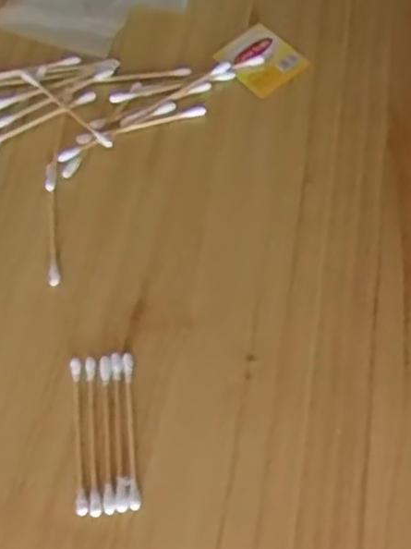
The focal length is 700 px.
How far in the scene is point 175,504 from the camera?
0.292 m

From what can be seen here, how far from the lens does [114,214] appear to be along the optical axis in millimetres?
366

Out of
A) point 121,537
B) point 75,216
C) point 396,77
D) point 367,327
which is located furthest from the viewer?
point 396,77

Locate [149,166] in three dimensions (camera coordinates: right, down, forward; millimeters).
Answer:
(-30, -57, 382)

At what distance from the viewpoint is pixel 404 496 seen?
29.2 cm

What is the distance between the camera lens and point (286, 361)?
0.325 meters

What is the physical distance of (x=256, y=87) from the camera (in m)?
0.410

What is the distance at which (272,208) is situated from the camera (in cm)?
36.9

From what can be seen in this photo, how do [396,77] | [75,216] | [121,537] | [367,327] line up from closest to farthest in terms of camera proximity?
[121,537]
[367,327]
[75,216]
[396,77]

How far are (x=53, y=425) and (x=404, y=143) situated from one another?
0.787 feet

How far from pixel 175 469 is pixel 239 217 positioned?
137 mm

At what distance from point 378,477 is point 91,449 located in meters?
0.126

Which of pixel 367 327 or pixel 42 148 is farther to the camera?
pixel 42 148

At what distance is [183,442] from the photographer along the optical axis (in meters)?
0.305

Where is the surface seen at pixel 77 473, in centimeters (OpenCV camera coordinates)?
(-5.6, 8.6, 30.0)

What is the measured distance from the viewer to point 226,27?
0.433 m

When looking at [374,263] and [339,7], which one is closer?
[374,263]

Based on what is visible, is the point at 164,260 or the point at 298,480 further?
the point at 164,260

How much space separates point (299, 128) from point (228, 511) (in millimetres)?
213

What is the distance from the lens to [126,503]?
29.2cm

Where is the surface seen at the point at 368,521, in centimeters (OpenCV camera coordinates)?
(6.9, 10.5, 28.7)

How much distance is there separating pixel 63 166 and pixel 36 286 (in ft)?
0.226

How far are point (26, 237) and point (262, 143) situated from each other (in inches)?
5.40
